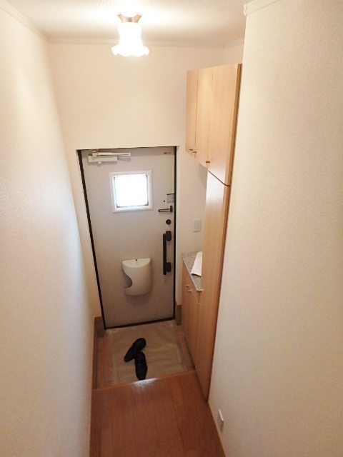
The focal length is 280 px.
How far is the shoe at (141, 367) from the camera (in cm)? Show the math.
Edge pixels: (139, 351), (142, 380)
True size across the view ≈ 26.0 cm
Size in the image = √((142 - 139)² + (380 - 351)²) = 29 px
Depth = focal length · true size / size in the image = 280 · 26.0 / 29 = 251.0 cm
